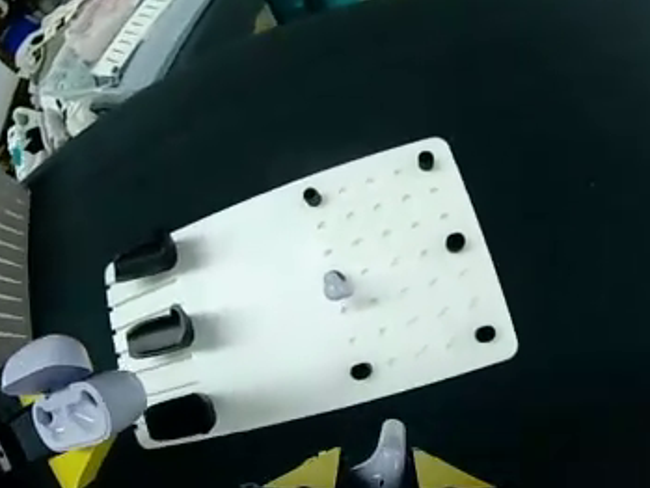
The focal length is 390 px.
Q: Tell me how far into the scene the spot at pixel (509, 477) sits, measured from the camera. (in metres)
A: 0.202 metres
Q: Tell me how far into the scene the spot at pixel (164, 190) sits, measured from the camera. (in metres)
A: 0.323 metres
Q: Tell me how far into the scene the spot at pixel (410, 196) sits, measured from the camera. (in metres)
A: 0.257 metres
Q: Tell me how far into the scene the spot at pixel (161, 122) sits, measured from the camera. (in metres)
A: 0.348 metres
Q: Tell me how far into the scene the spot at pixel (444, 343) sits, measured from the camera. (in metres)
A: 0.229 metres
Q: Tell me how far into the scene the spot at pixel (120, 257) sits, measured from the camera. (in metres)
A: 0.278 metres
